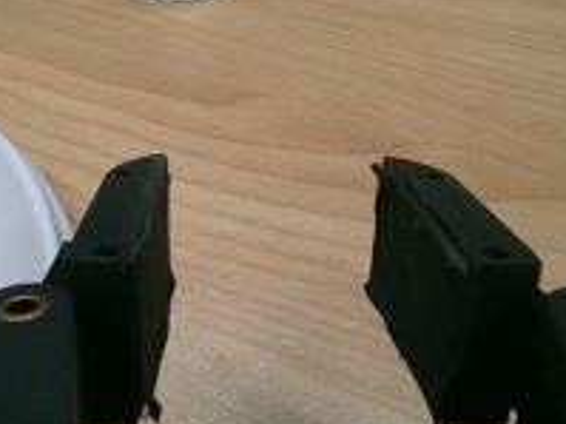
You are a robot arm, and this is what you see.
Distance between point (46,126) and point (251,1) please
(in millimetres) No need to be exact. Say it as you would aloud. -> One hundred one millimetres
I'd like the distance from the camera to point (234,135). (in millimetres) No need to be exact. Say it as you would aloud. -> One hundred eighty-seven millimetres
What's the depth of point (118,320) in this frame? (in millimetres) No need to be exact. Say it as you would aloud. -> Seventy-three millimetres
Looking at this photo, what's the depth of point (470,32)? (in millimetres) No need to be exact. Say it as you would aloud. -> Two hundred thirty-one millimetres
So how much further back is point (220,229) than point (334,391), then? (in millimetres) No need to be exact. Say it as you would aloud. -> Twenty-nine millimetres
Point (234,135) is how far from point (470,32)? (in millimetres) No need to be exact. Say it as you would aloud. -> One hundred three millimetres
Distance of point (251,1) from camera < 400 millimetres? Return a boolean. -> True
